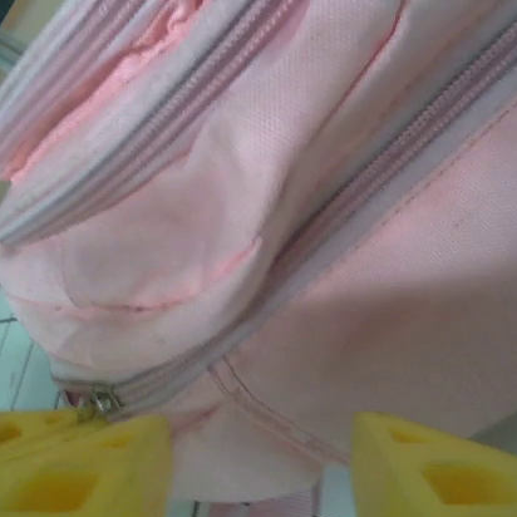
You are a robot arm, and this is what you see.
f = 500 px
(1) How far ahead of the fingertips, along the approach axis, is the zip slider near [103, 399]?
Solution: 0.049 m.
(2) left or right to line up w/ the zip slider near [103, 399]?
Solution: Left.
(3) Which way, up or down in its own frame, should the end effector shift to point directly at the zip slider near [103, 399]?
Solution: Down.
